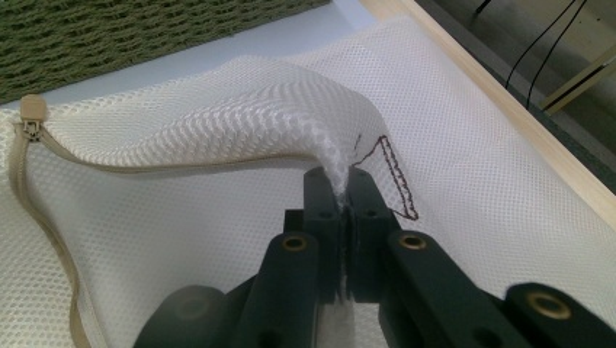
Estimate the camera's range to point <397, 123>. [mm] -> Roughly 299 mm.
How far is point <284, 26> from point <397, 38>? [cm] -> It's about 12.6 cm.
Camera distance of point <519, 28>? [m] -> I'd say 1.443 m.
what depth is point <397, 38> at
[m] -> It's 0.347 m away.
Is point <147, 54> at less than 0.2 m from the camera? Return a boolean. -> false
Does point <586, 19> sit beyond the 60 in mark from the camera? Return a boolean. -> false
